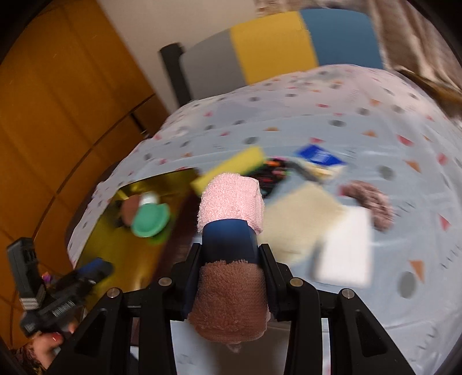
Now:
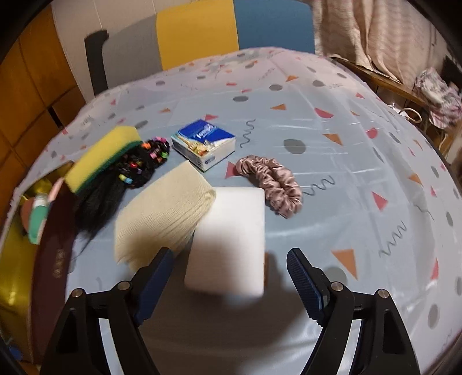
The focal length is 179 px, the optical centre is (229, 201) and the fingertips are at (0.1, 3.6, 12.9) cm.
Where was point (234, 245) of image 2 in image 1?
[353, 249]
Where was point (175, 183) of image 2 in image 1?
[308, 200]
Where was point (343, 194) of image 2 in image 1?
[419, 216]
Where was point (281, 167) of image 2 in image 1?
[380, 192]
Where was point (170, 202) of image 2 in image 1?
[306, 214]
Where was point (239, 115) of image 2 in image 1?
[339, 140]
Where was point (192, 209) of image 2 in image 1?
[325, 221]
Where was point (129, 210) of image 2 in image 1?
[267, 217]
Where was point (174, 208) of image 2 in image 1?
[311, 219]
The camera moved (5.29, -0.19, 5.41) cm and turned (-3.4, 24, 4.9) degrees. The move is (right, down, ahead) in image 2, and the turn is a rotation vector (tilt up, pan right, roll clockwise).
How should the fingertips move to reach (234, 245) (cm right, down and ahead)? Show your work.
Same point in image 1: (353, 249)
Lens distortion: too large to triangulate
Depth by eye ≈ 13.1 cm
Right of the camera = (x - centre x) · depth / focal length = (234 - 229) · 13.1 / 179 = 0.4 cm
Down from the camera = (y - centre y) · depth / focal length = (245 - 201) · 13.1 / 179 = 3.2 cm
From the fingertips = (right, down, depth) - fingertips = (0.4, 3.2, 13.1) - (0.1, 3.6, 12.9) = (0.3, -0.4, 0.2) cm
If I closed now, would that point be between the fingertips? yes
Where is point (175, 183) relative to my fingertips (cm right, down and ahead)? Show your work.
Same point in image 1: (308, 200)
Lens distortion: too large to triangulate
Depth by eye ≈ 15.6 cm
Right of the camera ≈ -4.9 cm
Down from the camera ≈ -1.6 cm
From the fingertips = (right, down, depth) - fingertips = (-4.9, -1.6, 15.6) - (0.1, 3.6, 12.9) = (-5.0, -5.2, 2.7) cm
If I closed now, would that point be between the fingertips? no
